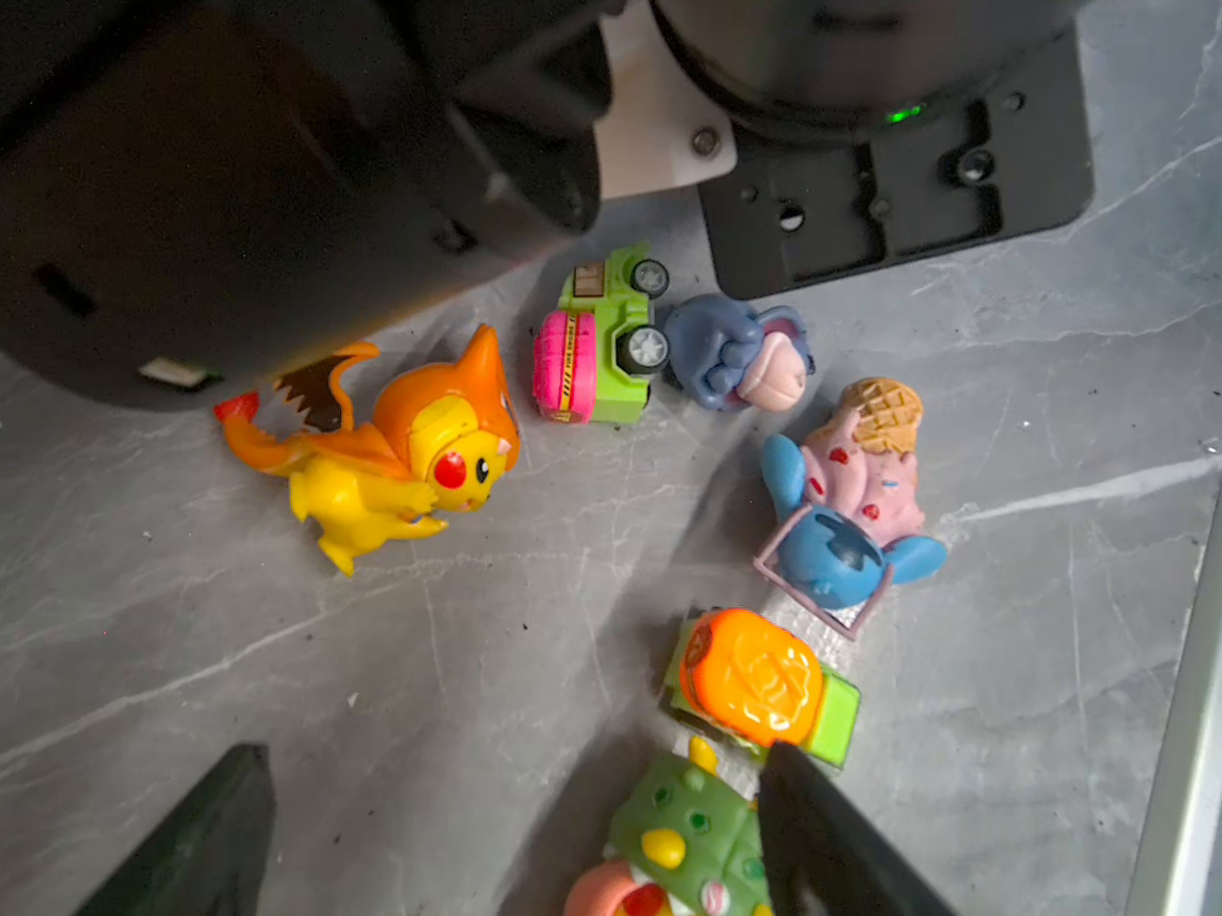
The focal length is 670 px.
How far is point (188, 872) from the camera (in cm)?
6.9
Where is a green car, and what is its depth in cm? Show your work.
Position in the image: (603, 350)
Endpoints: (601, 261), (601, 422)
Span in the image = 422 - 261 = 161 px
Physical span ~ 4.5 cm
Depth = focal length * physical span / span in the image = 670 * 4.5 / 161 = 18.7 cm
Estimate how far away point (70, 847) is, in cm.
15.8
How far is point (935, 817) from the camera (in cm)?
18.4
